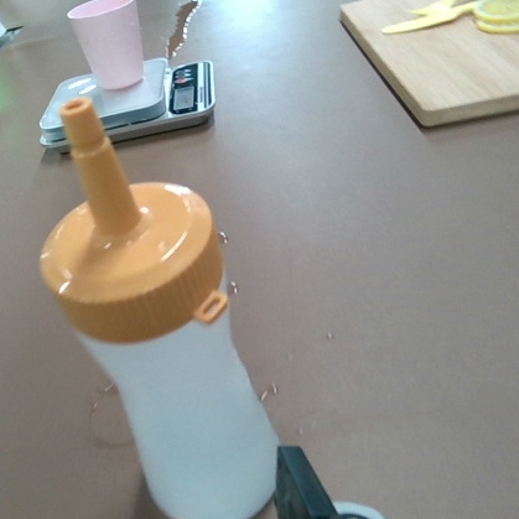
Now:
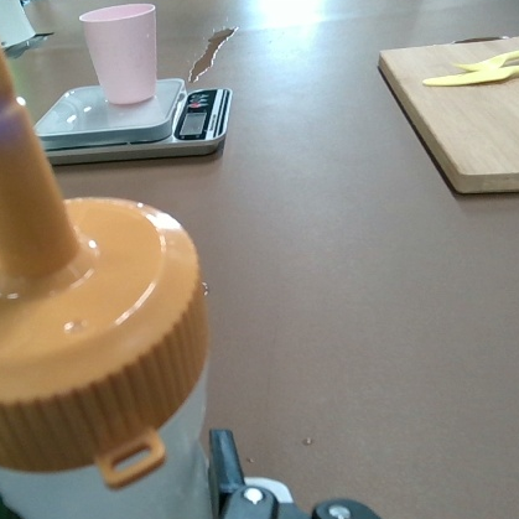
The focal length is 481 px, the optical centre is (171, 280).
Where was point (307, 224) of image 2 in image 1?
[300, 172]
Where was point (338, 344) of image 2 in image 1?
[342, 263]
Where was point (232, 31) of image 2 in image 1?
[196, 3]
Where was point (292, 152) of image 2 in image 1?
[276, 112]
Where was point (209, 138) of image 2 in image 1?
[201, 109]
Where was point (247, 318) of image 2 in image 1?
[264, 255]
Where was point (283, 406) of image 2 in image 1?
[306, 315]
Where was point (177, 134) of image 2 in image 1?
[171, 109]
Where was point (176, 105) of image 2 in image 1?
[165, 83]
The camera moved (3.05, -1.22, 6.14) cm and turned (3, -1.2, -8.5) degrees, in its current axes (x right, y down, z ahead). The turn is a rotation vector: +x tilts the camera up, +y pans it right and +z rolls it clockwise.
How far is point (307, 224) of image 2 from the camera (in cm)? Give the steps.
In image 1: (300, 172)
Lens distortion: small
Without the rotation = (300, 172) rotated by (-3, 1.2, 8.5) degrees = (322, 218)
Disparity in x = 322 - 307 = 15 px
Pixels from centre = 322 - 171 = 151 px
Depth = (focal length * move right - pixels from centre * move ahead) / disparity = (481 * 3.05 - 151 * 6.14) / 15 = (1467.05 - 927.14) / 15 = 539.91 / 15 = 36.0 cm
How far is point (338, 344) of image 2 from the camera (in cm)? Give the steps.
In image 1: (342, 263)
Lens distortion: small
Without the rotation = (342, 263) rotated by (-3, 1.2, 8.5) degrees = (352, 314)
Disparity in y = 314 - 344 = -30 px
Pixels from centre = 314 - 280 = 34 px
Depth = (focal length * move down - pixels from centre * move ahead) / disparity = (481 * (-1.22) - 34 * 6.14) / (-30) = (-586.82 - 208.76) / (-30) = -795.58 / (-30) = 26.5 cm
